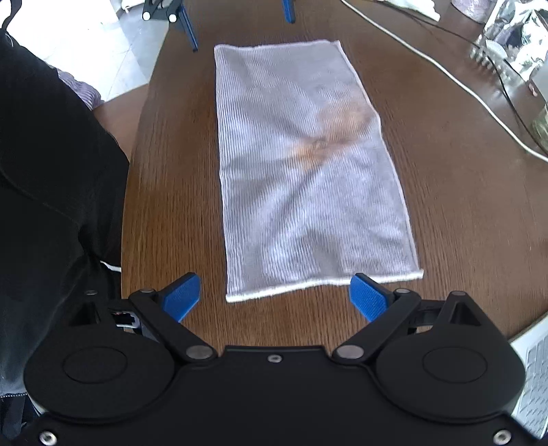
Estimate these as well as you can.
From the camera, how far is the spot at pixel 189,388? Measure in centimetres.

4.4 centimetres

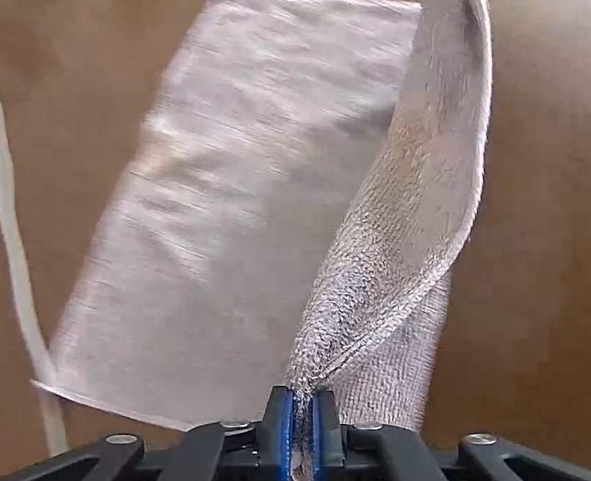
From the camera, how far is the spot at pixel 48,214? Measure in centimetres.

30.6 centimetres

